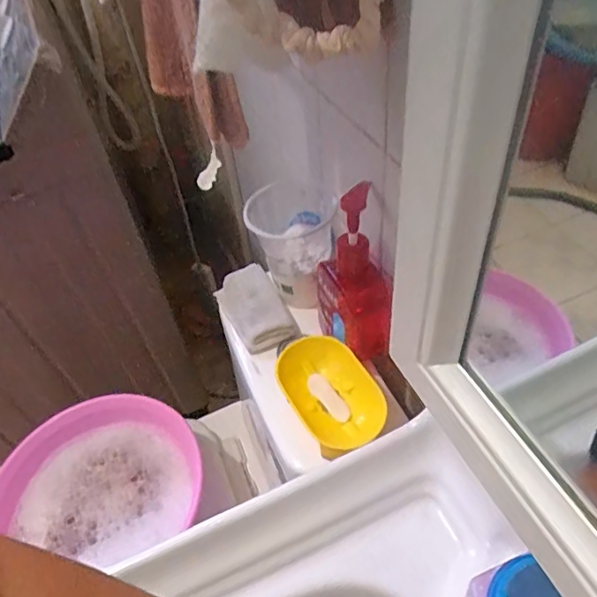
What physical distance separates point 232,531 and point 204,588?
0.056 metres

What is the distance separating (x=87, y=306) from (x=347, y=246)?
2.754ft

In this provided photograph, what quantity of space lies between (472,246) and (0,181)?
2.683ft

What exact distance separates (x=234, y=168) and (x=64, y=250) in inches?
16.97

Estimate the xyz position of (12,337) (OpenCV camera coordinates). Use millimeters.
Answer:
(-585, 80, 1084)

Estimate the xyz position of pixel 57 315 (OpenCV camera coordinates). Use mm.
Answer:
(-548, 39, 1204)

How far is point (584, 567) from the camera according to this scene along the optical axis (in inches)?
9.47

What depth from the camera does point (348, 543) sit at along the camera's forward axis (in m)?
0.523

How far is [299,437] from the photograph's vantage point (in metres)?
0.665

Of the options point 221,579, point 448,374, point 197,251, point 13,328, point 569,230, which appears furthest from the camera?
point 569,230

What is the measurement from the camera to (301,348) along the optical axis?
638mm

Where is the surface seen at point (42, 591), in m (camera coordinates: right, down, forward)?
(-0.136, 0.155, 0.281)

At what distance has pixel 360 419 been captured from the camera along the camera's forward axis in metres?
0.580

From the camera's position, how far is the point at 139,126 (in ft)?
5.094

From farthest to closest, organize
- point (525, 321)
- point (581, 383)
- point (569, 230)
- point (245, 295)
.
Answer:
point (569, 230)
point (525, 321)
point (245, 295)
point (581, 383)

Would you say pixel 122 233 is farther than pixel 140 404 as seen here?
Yes

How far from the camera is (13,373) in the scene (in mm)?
1131

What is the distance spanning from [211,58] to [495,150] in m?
0.137

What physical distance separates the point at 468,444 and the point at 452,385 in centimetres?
4.6

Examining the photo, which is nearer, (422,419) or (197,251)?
(422,419)

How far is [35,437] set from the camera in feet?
2.844

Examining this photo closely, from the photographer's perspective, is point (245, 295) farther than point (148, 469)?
No

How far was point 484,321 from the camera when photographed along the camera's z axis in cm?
96.7
